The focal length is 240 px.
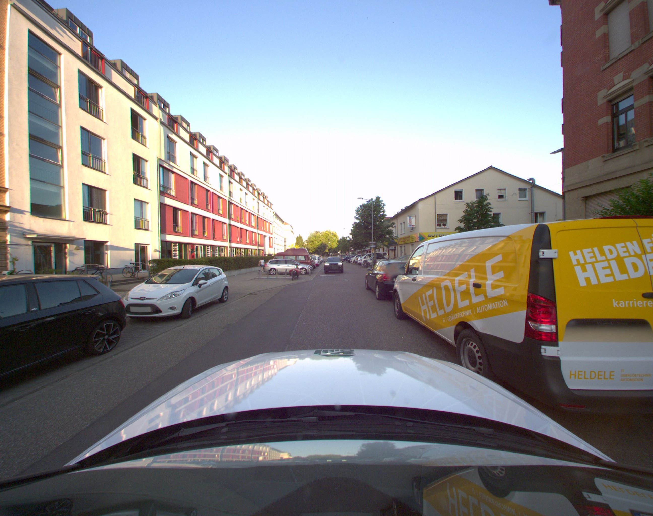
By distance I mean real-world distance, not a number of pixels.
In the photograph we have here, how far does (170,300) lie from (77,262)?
46.1ft

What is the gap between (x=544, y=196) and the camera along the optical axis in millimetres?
29754

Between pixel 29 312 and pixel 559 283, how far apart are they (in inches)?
249

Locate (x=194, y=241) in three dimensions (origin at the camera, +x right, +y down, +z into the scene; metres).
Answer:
(-15.57, -1.71, 27.86)

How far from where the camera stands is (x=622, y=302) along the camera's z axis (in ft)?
6.60

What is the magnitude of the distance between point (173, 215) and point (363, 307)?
81.6 ft

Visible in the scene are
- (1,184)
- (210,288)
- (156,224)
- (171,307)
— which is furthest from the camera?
(156,224)

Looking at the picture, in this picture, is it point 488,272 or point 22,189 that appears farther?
point 22,189

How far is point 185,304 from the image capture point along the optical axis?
6.88m

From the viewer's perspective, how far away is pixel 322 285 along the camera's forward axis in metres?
13.3

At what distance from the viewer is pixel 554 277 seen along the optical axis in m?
2.07

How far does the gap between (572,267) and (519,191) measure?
35562mm

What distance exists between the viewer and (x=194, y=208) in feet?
92.0

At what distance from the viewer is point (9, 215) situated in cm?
1188

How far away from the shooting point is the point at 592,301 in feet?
6.60

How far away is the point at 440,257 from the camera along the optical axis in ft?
12.5

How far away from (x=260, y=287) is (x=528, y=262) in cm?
1301

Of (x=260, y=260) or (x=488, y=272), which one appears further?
(x=260, y=260)

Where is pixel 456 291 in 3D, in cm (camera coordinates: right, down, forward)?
(162, 45, 317)

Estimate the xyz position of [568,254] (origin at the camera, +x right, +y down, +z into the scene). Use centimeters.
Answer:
(204, -2, 210)

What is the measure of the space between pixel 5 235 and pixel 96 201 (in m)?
5.28

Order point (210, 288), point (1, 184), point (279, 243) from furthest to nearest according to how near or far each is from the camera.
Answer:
point (279, 243), point (1, 184), point (210, 288)
